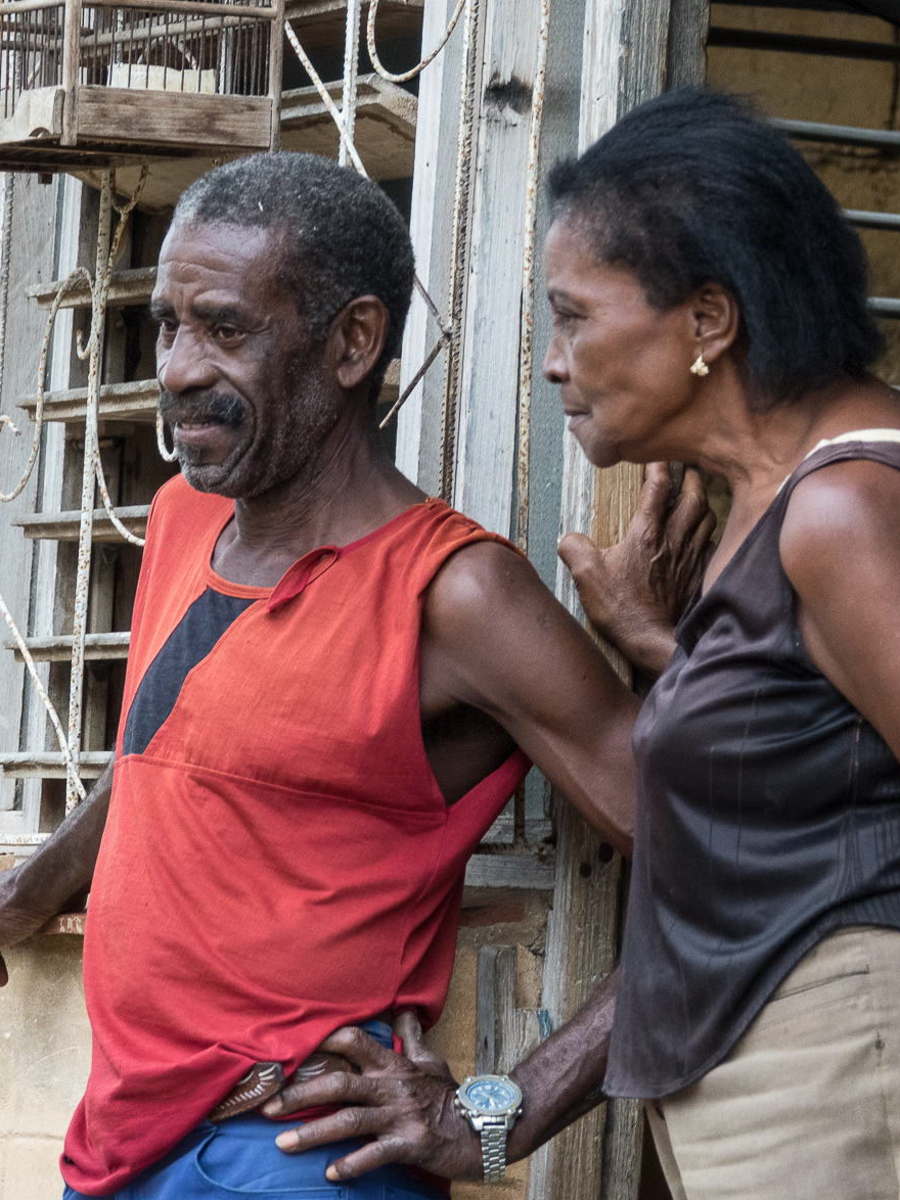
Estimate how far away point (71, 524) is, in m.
6.31
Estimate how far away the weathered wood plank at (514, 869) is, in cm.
493.0
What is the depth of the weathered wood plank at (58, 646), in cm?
621.9
